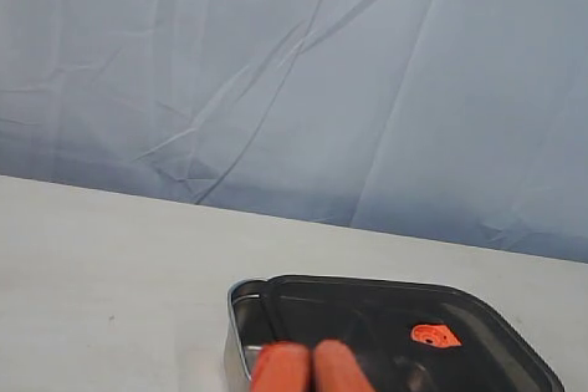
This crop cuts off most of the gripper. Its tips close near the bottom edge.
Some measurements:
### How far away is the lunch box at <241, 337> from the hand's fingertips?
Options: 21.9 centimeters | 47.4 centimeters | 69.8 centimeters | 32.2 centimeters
32.2 centimeters

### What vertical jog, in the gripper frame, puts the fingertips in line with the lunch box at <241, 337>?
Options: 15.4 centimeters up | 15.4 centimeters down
15.4 centimeters down

